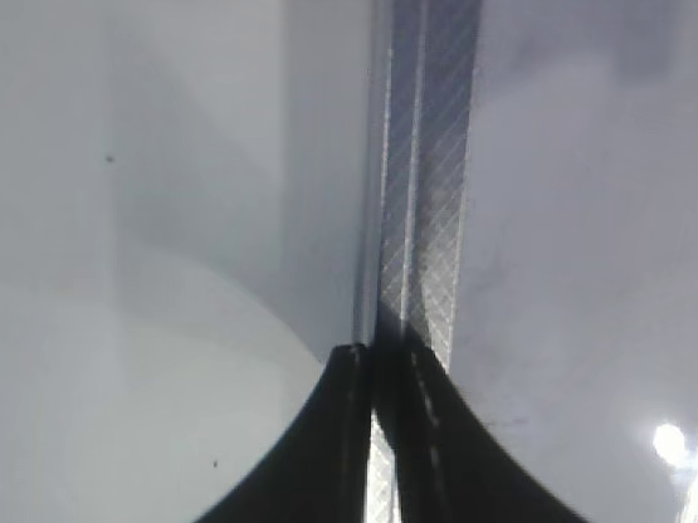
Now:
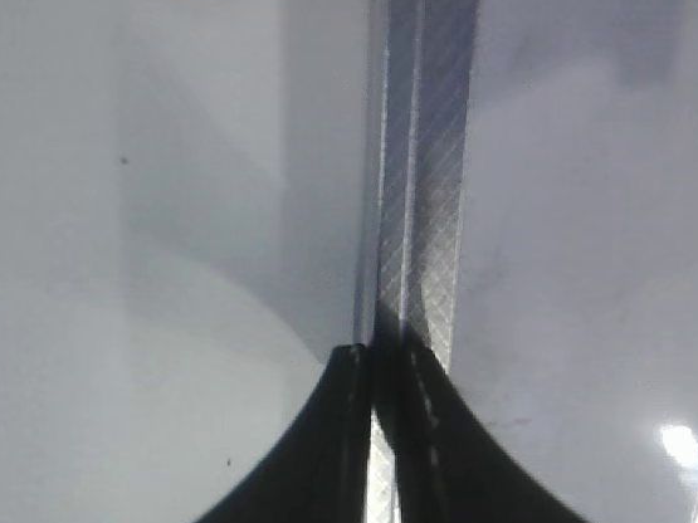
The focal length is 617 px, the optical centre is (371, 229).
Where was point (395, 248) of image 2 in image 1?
[394, 247]
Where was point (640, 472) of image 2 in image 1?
[635, 471]
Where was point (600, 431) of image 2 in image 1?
[596, 431]
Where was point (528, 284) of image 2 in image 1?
[526, 284]
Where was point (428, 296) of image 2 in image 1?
[429, 295]
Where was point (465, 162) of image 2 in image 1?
[465, 162]
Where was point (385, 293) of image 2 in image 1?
[386, 293]
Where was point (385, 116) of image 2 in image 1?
[385, 115]
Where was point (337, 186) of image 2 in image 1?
[336, 185]
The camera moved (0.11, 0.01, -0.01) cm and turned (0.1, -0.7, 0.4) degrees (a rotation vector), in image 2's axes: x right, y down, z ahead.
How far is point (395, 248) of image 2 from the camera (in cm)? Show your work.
Match in image 1: (394, 247)
Lens distortion: small
Corrected for the turn = (394, 247) rotated by (-0.1, 0.7, -0.4) degrees = (402, 248)
Parallax in x = 402 - 395 = 7 px, too small to triangulate
Depth: about 11.2 cm
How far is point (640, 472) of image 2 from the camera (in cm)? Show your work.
Match in image 1: (635, 471)
Lens distortion: small
Corrected for the turn = (635, 471) rotated by (-0.1, 0.7, -0.4) degrees = (646, 472)
Parallax in x = 646 - 640 = 6 px, too small to triangulate
Depth: about 13.4 cm
